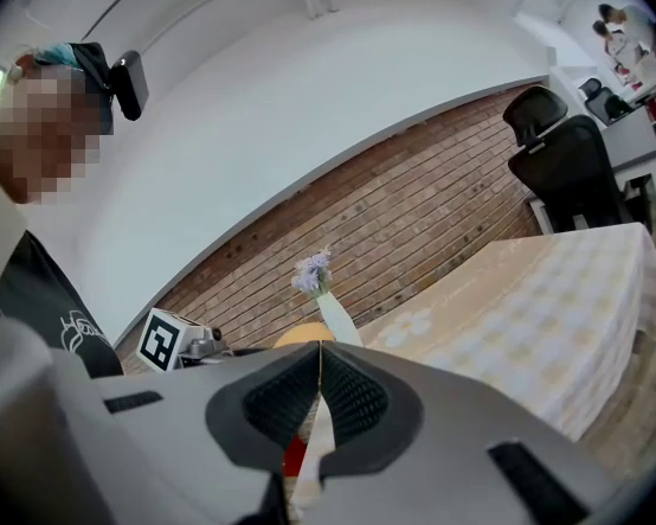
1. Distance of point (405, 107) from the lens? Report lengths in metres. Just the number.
0.675
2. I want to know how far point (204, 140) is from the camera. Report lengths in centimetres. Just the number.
80.0
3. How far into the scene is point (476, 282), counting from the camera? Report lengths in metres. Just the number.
0.466
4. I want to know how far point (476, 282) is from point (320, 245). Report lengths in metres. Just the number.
0.660
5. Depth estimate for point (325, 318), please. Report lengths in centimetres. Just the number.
54.9
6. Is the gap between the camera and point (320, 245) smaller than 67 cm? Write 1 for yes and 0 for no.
0
